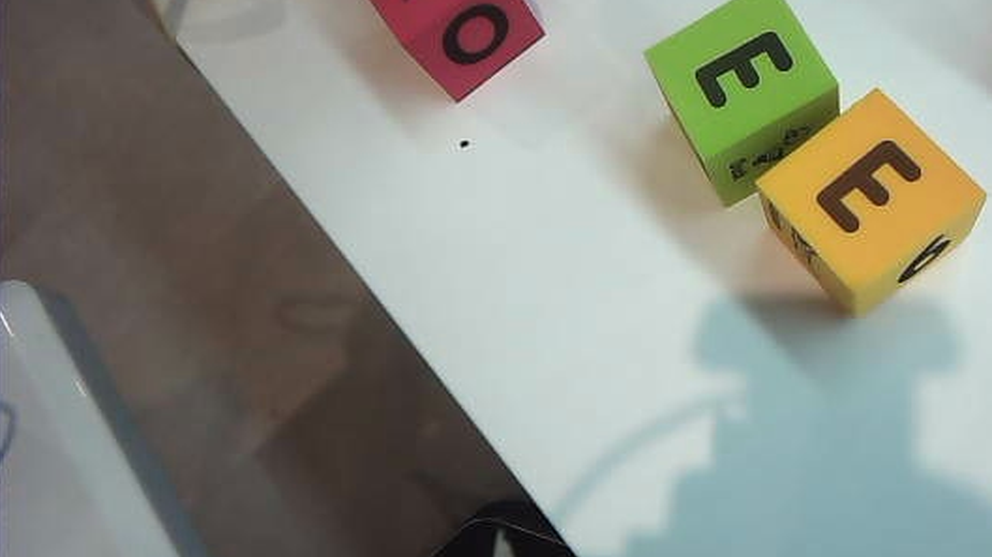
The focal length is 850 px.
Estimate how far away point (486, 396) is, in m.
0.340
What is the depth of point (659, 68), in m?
0.302
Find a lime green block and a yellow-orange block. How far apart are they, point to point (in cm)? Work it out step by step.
Lime green block: pixel (743, 77), depth ≈ 29.2 cm
Yellow-orange block: pixel (869, 203), depth ≈ 26.9 cm
Gap across the image ≈ 5.7 cm
Depth gap = 29.2 - 26.9 = 2.3 cm
Distance = √(gap across the image² + depth gap²) = √(5.7² + 2.3²) = 6.1 cm
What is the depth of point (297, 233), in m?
1.322
